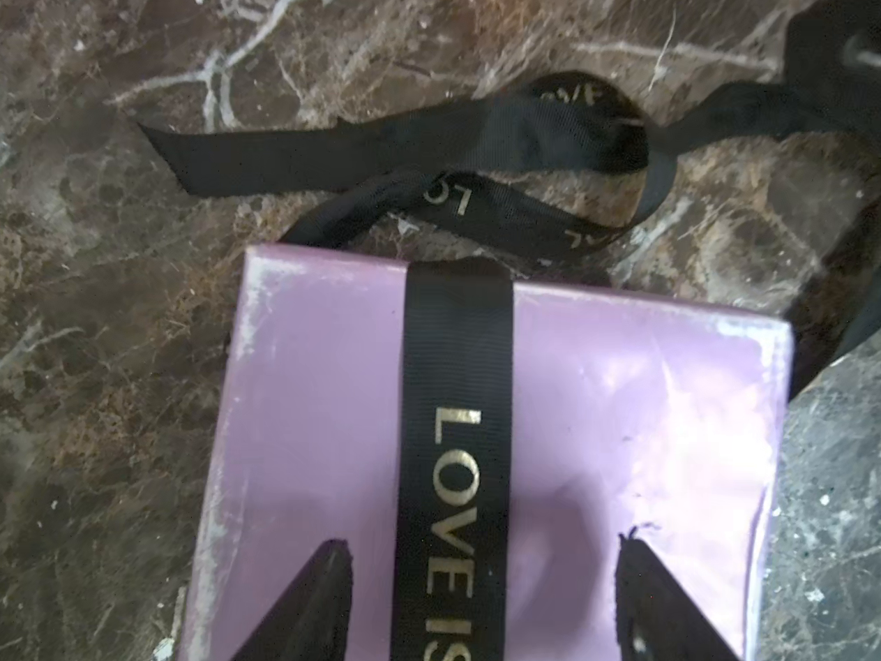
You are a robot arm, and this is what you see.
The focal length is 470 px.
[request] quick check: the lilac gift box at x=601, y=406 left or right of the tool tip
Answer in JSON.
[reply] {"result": "right"}
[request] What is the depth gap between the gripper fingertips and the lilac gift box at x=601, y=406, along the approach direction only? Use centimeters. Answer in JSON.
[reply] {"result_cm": 2.4}
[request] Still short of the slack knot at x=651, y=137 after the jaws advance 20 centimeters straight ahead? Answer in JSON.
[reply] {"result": false}
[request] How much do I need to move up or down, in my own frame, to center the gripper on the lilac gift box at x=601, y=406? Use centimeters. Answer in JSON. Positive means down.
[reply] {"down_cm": -1.9}
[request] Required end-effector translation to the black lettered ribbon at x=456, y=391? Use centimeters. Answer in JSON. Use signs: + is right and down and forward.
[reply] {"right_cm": -0.6, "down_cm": -2.3, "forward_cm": 2.4}
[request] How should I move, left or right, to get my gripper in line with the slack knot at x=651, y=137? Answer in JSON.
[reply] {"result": "right"}
